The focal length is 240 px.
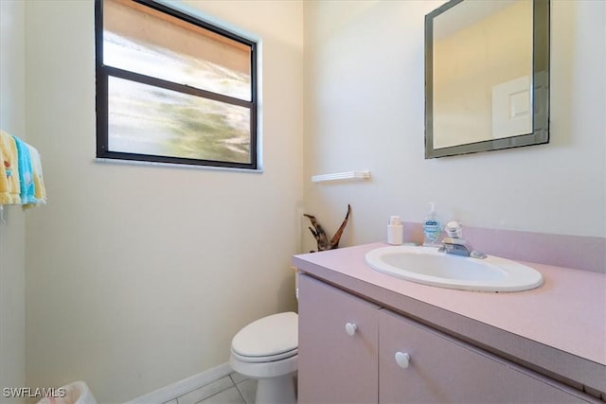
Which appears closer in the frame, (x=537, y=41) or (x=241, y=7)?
(x=537, y=41)

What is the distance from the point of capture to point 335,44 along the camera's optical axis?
1.59m

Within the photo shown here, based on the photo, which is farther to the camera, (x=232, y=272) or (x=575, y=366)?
(x=232, y=272)

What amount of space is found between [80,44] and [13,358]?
1331mm

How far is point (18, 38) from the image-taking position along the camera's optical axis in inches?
37.6

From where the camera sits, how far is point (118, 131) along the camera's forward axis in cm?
127

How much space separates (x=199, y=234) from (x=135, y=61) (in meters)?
1.01

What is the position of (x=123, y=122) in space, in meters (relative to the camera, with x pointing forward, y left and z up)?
(1.29, 0.95, 0.42)

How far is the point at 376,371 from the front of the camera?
64 cm

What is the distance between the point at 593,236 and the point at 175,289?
1.76 meters

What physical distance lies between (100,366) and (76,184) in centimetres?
88

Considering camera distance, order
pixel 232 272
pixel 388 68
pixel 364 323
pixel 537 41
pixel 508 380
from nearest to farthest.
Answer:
pixel 508 380 → pixel 364 323 → pixel 537 41 → pixel 388 68 → pixel 232 272

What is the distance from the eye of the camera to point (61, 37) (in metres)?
1.08

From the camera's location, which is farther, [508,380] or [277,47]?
[277,47]

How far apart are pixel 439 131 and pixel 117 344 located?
73.1 inches

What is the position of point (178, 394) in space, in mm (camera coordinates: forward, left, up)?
(1347, 693, -1070)

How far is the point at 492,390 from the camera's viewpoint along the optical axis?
0.45 m

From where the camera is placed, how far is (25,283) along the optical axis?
3.34 feet

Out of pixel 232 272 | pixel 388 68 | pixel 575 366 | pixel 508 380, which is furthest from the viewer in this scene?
pixel 232 272

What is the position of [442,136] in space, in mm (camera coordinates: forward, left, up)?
(1075, -621, 290)

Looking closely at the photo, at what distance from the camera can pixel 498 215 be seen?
3.05ft

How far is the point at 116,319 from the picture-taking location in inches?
47.5

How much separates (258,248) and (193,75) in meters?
1.18
